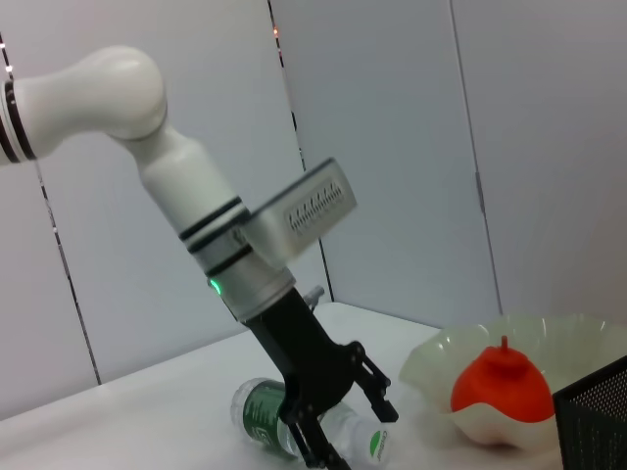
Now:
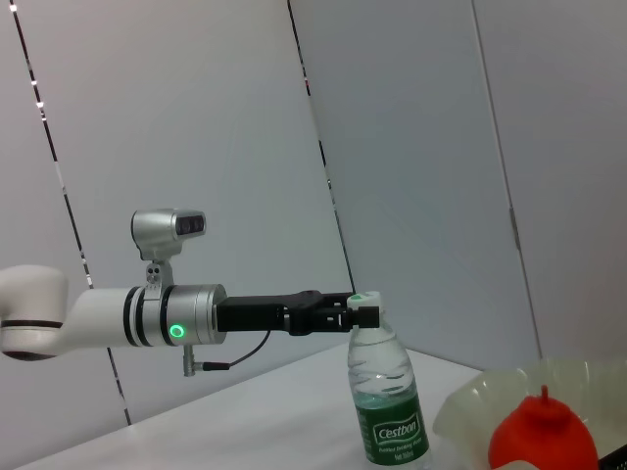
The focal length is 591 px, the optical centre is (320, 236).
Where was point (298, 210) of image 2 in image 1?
[269, 175]
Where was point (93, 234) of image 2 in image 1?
[62, 194]
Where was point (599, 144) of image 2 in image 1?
[561, 109]
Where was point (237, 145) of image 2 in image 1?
[209, 108]
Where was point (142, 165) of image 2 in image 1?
hidden
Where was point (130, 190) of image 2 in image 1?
[100, 151]
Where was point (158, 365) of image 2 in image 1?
[128, 327]
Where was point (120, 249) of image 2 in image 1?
[90, 210]
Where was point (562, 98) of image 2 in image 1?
[529, 65]
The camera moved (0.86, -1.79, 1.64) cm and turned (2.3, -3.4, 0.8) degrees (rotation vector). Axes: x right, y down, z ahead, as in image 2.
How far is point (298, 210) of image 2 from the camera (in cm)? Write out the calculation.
Same point in image 1: (269, 175)
Lens distortion: small
Corrected for the turn = (269, 175) rotated by (-2.3, 3.4, -0.8) degrees = (304, 200)
Shift in y = 200 - 210 = -10 px
Pixels from centre = 200 - 236 = -36 px
Depth = (focal length · move down - pixels from centre · move ahead) / shift = (591 · (-1.79) - (-36) · 1.64) / (-10) = (-1057.89 - (-59.04)) / (-10) = -998.85 / (-10) = 99.9 cm
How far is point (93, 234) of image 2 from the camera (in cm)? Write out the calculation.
Same point in image 1: (62, 194)
Lens distortion: small
Corrected for the turn = (62, 194) rotated by (-2.3, 3.4, -0.8) degrees = (103, 222)
Shift in y = 222 - 234 = -12 px
Pixels from centre = 222 - 236 = -14 px
Depth = (focal length · move down - pixels from centre · move ahead) / shift = (591 · (-1.79) - (-14) · 1.64) / (-12) = (-1057.89 - (-22.96)) / (-12) = -1034.93 / (-12) = 86.2 cm
